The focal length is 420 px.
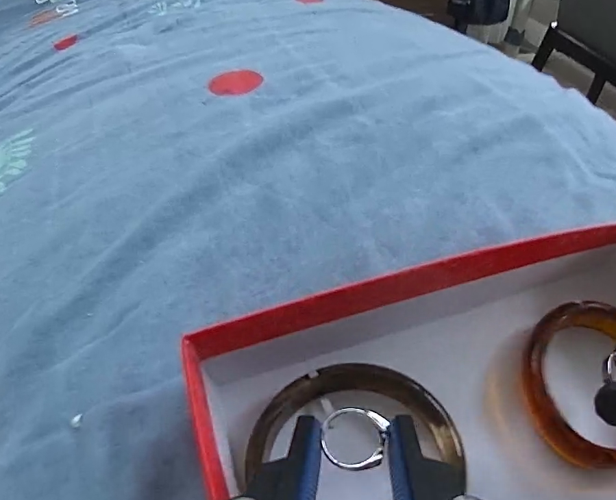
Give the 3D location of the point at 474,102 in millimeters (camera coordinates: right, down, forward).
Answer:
(119, -114, 283)

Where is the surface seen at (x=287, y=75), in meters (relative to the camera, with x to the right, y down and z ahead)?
(-0.019, -0.142, 0.323)

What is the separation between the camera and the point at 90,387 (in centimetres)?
14.9

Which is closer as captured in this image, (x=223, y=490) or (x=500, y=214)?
(x=223, y=490)

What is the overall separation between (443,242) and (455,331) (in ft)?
0.17

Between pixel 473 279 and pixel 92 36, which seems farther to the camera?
pixel 92 36

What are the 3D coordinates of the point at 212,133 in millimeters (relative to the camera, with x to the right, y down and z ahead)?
(-64, -78, 267)

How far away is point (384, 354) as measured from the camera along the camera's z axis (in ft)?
0.50

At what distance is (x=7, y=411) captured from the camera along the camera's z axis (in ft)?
0.46

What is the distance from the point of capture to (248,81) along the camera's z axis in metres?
0.32

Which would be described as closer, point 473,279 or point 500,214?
point 473,279

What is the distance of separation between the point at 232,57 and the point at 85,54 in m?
0.23

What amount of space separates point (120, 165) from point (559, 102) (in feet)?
1.15

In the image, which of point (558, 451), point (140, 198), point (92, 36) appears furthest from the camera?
point (92, 36)

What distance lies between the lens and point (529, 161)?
236mm

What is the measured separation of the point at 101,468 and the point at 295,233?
134 mm

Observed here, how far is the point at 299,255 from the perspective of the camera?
193 millimetres

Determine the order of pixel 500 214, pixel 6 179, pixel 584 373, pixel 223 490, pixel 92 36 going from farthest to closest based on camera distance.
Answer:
1. pixel 92 36
2. pixel 6 179
3. pixel 500 214
4. pixel 584 373
5. pixel 223 490

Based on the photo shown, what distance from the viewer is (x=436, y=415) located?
13.3 centimetres

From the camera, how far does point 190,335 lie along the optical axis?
4.93 inches

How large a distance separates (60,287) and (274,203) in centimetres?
11.8

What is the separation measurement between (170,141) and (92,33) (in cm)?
42.0

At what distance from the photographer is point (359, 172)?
23.0 cm
